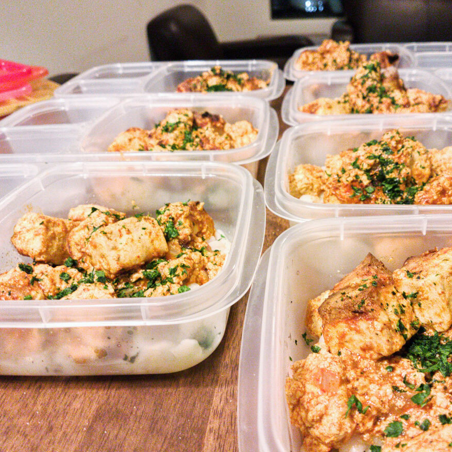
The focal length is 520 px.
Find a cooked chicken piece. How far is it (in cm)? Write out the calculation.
Position in the image: (367, 314)
Edges: (336, 353), (391, 272)
Size in the image = √((391 - 336)² + (353 - 272)²) = 98 px
Physical size ≈ 4.0 cm
Depth = focal length × physical size / size in the image = 520 × 4.0 / 98 = 21.2 cm
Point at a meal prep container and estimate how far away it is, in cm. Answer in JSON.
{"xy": [110, 120], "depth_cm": 36.8}
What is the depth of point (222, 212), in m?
0.288
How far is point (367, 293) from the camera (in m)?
0.212
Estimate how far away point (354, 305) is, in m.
0.210
